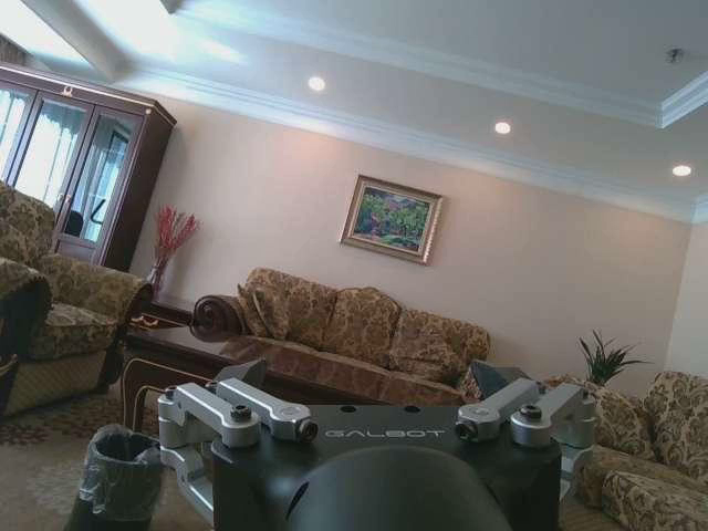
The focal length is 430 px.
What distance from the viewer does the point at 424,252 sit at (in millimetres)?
3864

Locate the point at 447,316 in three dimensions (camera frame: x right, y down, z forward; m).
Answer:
(0.868, 0.425, 3.808)

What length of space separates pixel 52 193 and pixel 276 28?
2339 mm

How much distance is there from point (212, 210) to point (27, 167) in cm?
156.5

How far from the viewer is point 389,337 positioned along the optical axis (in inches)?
138.07

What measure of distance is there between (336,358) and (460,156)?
2.15 metres

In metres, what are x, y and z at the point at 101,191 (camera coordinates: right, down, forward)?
(-2.120, -0.658, 3.696)

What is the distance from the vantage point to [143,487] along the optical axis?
1212mm

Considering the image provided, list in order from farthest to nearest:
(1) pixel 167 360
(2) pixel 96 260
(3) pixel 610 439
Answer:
(2) pixel 96 260 > (3) pixel 610 439 > (1) pixel 167 360

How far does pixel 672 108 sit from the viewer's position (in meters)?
2.80

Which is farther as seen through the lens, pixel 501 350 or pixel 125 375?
pixel 501 350

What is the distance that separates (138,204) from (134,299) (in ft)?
5.57

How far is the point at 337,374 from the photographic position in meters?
2.05

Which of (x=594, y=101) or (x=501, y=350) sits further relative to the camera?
(x=501, y=350)

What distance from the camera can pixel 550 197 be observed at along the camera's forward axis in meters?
3.90

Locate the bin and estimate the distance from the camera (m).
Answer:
[120,475], 1.176 m

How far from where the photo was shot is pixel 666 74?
2593mm

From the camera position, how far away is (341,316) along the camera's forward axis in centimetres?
354.3
